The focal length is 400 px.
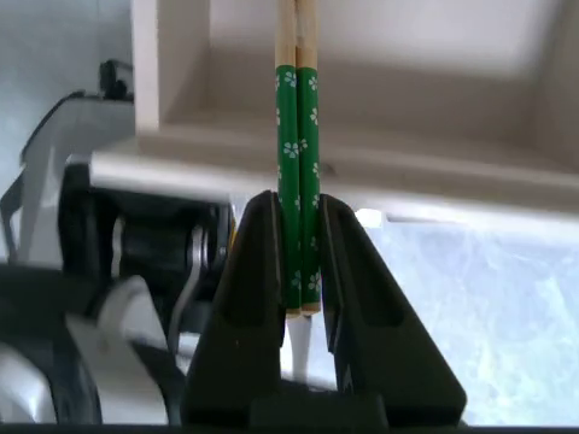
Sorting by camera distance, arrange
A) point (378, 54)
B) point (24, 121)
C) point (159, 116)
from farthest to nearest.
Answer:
point (24, 121), point (378, 54), point (159, 116)

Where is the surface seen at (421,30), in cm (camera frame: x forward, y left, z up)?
(39.0, -12.9, 18.2)

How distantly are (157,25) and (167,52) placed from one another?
0.079 ft

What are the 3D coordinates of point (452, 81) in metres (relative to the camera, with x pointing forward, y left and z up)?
(0.404, -0.164, 0.137)

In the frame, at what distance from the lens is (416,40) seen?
0.39m

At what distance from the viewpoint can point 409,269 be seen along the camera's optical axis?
0.86 m

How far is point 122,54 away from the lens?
2.432 ft

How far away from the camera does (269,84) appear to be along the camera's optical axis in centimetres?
40.3

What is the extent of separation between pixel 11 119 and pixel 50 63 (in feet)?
0.54

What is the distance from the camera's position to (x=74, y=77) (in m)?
0.76

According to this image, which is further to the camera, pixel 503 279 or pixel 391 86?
pixel 503 279

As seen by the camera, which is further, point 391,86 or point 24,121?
point 24,121

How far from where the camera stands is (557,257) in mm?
822

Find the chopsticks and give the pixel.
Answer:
[294, 132]

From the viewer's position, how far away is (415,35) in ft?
1.29

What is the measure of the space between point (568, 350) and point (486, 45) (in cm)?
81.9

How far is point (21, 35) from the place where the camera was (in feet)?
2.44

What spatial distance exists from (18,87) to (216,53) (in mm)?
625
